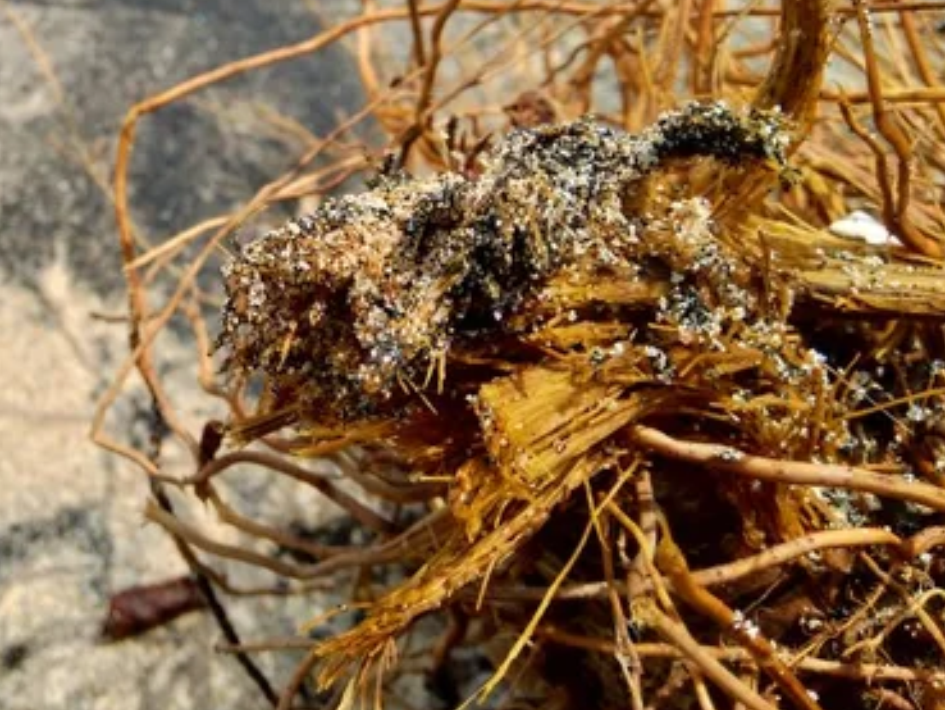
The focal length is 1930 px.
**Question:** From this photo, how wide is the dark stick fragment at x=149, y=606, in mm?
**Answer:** 8 mm

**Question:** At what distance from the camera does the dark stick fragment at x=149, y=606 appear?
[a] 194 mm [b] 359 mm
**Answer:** b

